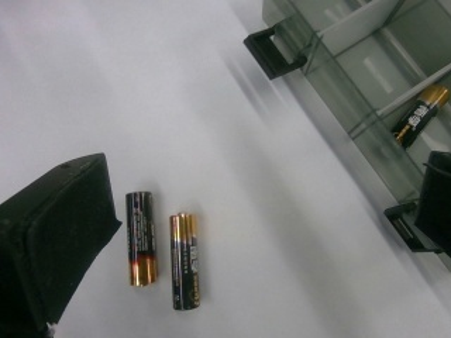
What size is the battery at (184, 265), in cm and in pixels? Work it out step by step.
Real span ≈ 4.8 cm
Edges: (183, 213), (186, 308)
Span in the image = √((186 - 183)² + (308 - 213)²) = 95 px
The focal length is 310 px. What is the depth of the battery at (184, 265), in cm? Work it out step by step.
Distance from the camera = focal length · real span / span in the image = 310 · 4.8 / 95 = 15.7 cm
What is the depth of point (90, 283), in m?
0.169
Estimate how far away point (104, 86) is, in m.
0.190
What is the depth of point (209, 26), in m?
0.197
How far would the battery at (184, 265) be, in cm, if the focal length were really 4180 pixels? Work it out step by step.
Distance from the camera = focal length · real span / span in the image = 4180 · 4.8 / 95 = 211.2 cm
